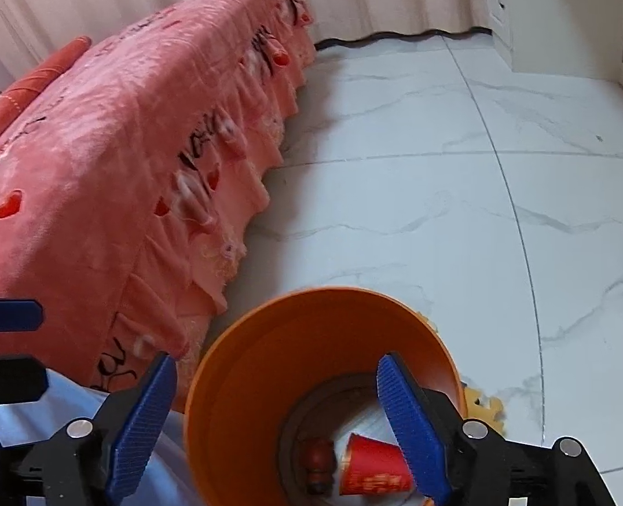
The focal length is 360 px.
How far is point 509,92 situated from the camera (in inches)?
40.09

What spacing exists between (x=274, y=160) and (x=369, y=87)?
1.958 ft

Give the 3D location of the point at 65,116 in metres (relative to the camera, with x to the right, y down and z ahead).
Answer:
(-0.367, -0.216, 0.423)

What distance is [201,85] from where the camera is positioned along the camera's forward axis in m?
0.60

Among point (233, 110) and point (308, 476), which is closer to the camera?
point (308, 476)

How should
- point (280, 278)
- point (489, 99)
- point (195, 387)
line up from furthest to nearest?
point (489, 99) > point (280, 278) > point (195, 387)

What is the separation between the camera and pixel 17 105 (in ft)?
3.20

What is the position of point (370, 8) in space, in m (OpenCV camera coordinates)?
(0.306, -1.138, 1.372)

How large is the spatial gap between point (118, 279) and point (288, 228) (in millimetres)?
505

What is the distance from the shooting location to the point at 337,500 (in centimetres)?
40.2

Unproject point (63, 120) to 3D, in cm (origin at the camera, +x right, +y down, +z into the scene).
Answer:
(-36.4, -20.7, 41.5)

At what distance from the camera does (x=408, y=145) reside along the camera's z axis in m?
0.96

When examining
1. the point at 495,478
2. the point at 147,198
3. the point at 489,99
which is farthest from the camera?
the point at 489,99

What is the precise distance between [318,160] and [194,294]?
1.913ft

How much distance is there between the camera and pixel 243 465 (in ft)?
1.08

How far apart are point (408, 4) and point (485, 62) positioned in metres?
0.46

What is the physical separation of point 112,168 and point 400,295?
550mm

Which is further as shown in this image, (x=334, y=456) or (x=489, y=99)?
(x=489, y=99)

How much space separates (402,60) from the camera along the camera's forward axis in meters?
1.32

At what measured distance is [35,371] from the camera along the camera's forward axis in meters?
0.09

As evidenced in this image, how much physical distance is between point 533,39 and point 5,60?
3063 mm

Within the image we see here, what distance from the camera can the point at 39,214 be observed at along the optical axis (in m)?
0.32

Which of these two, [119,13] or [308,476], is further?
[119,13]
